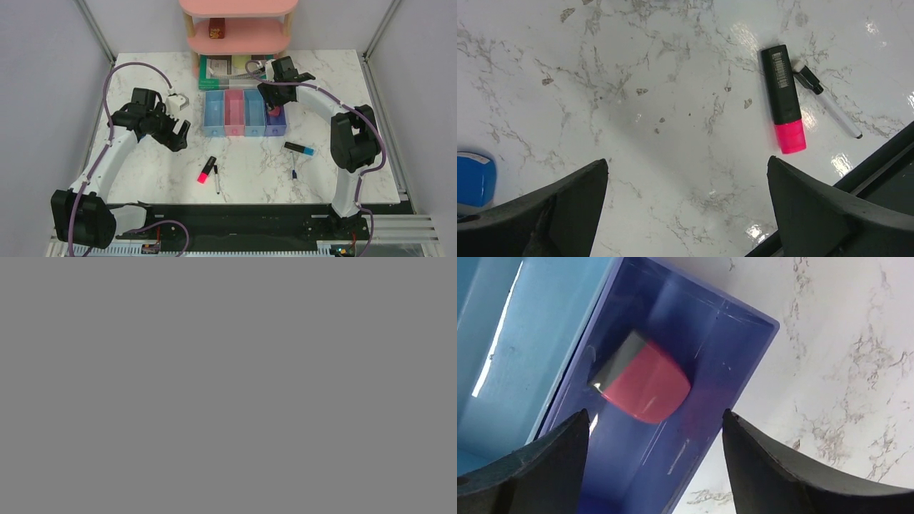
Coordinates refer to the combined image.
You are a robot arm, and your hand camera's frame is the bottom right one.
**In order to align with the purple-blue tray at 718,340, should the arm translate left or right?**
Right

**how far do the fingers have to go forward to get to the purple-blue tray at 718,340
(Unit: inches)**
2.3 in

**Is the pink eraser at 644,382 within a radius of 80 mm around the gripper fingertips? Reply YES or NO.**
YES

